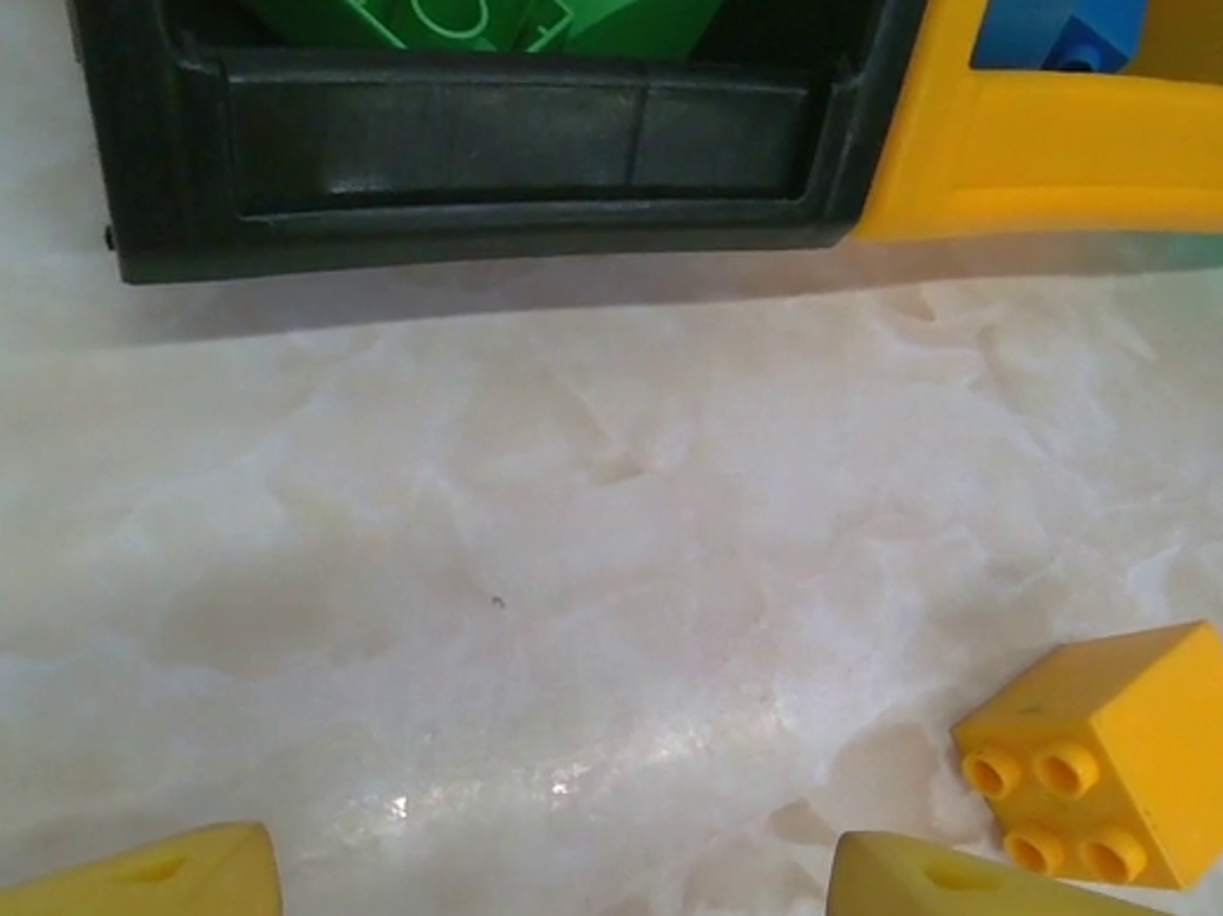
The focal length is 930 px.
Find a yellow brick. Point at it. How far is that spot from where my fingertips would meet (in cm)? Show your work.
Where the fingertips would meet: at (554, 875), depth ≈ 9.4 cm
Yellow brick: at (1125, 759), depth ≈ 15.1 cm
Ahead = object depth - fingertip depth = 15.1 - 9.4 = 5.7 cm
Right of the fingertips ≈ 9.4 cm
Down from the fingertips ≈ 0.2 cm
Straight-line distance = sqrt(ahead^2 + right^2 + down^2) = sqrt(5.7^2 + 9.4^2 + 0.2^2) = 11.0 cm
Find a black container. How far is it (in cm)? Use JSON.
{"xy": [256, 156], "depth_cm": 11.7}
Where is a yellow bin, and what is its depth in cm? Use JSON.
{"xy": [1193, 140], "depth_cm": 18.6}
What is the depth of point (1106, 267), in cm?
23.3
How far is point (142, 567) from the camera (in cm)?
13.6
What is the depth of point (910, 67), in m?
0.148
